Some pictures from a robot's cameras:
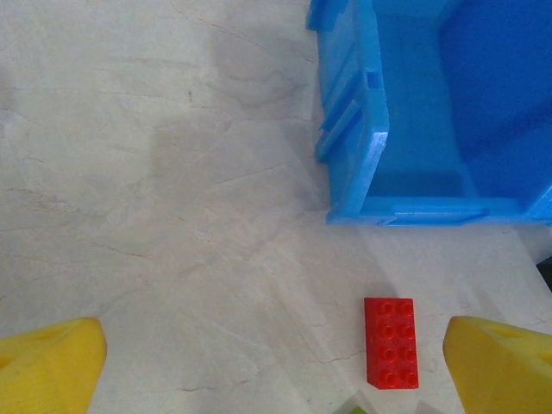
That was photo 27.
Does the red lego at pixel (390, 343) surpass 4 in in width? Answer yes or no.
No.
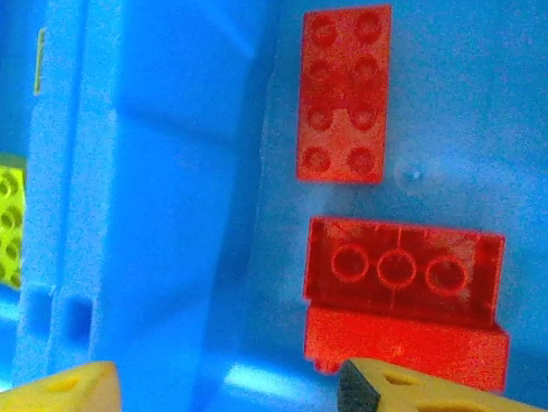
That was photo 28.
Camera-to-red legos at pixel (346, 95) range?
The camera is 6.4 in from the red legos at pixel (346, 95).
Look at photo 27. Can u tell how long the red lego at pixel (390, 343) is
Around 2.5 in long.
